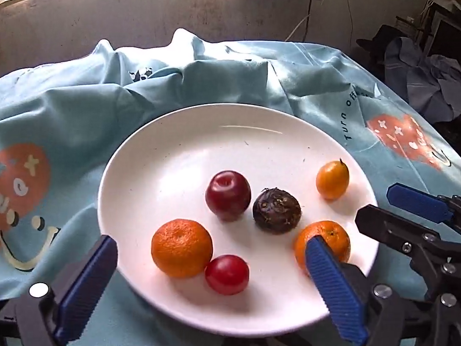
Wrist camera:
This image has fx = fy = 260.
<question>Which object has the greater depth, the white plate at (168, 151) or the dark red plum at (227, 196)? Return JSON.</question>
<answer>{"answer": "white plate"}</answer>
<question>Not the length, the width: how wide is the dark red plum at (227, 196) (centimetres)? Return JSON.</question>
<answer>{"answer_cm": 3.8}</answer>
<question>Between the small orange fruit at (332, 179) and the small red fruit at (227, 274), which is further from where the shot was taken? Return JSON.</question>
<answer>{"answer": "small orange fruit"}</answer>
<question>Along the viewing direction, how far away is the tangerine at (181, 247) (centimetres)? Return JSON.</question>
<answer>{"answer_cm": 17.0}</answer>
<question>How far off is the light blue printed cloth at (49, 117) from whoever took this picture (centimetres)? Return JSON.</question>
<answer>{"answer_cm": 24.2}</answer>
<question>how wide the dark wrinkled fruit at (277, 210) is (centimetres)? Return JSON.</question>
<answer>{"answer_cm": 4.2}</answer>
<question>If you measured straight from the white plate at (168, 151) to the dark wrinkled fruit at (277, 210) with a ruler, what would you get (centimetres)? Return JSON.</question>
<answer>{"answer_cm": 13.0}</answer>
